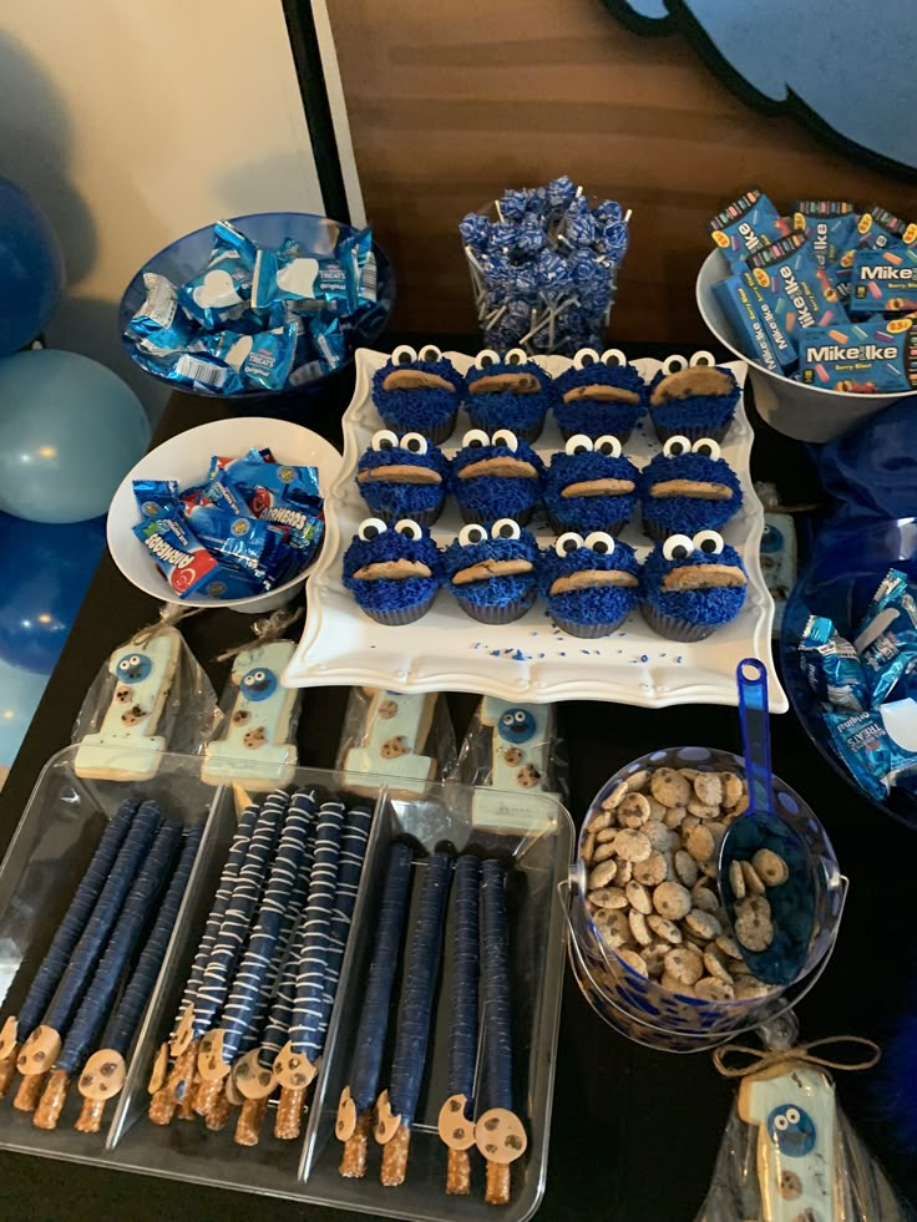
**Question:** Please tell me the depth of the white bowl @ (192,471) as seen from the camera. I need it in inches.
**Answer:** It's roughly 33.9 inches from the lens.

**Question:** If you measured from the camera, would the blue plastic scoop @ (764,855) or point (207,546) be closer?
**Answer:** The blue plastic scoop @ (764,855) sits closer.

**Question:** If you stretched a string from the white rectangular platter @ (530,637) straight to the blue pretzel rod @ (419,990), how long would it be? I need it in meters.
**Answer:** ~0.220 meters

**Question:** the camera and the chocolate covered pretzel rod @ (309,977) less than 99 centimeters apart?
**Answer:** yes

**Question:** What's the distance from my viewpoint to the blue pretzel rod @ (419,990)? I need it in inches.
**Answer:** Its depth is about 25.8 inches.

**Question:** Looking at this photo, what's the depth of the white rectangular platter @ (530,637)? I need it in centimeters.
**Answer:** About 70.8 centimeters.

